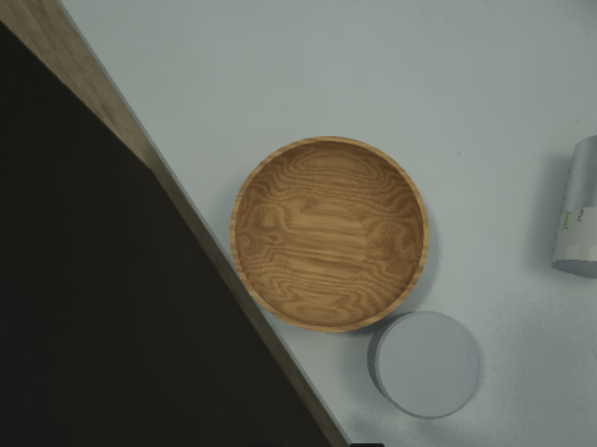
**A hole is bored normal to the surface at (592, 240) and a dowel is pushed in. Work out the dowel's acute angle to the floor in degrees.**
53 deg

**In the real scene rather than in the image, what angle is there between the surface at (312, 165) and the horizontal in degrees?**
57 deg

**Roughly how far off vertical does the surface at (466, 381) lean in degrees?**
90 deg

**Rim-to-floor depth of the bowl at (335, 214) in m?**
0.030 meters

